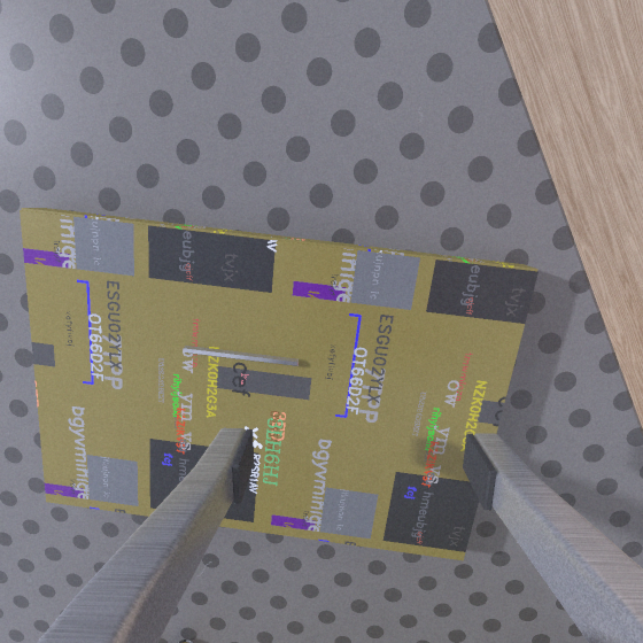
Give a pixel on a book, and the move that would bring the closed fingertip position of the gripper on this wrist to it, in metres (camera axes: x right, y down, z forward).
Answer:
(312, 421), offset (-0.017, 0.003, 0.049)

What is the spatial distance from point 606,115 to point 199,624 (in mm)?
1054

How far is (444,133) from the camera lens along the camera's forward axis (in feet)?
0.552

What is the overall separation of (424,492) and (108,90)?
23.2cm

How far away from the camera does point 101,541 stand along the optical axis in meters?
0.238

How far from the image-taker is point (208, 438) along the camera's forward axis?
196 millimetres

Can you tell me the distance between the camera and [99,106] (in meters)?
0.174

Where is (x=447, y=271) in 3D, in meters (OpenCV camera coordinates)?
(0.052, -0.021, 0.167)

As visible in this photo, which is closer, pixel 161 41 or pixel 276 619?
pixel 161 41

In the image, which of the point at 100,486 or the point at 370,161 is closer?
the point at 370,161

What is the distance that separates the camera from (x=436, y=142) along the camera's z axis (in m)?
0.169

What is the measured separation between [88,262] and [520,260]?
0.191 metres

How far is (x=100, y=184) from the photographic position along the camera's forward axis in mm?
183

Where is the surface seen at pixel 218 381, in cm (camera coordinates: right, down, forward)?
(-4.8, 2.8, 18.8)

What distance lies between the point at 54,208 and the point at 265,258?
105 mm

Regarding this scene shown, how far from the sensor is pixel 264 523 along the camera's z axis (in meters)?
0.207

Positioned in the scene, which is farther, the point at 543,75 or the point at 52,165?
the point at 543,75

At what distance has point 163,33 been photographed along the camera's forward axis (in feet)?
0.541
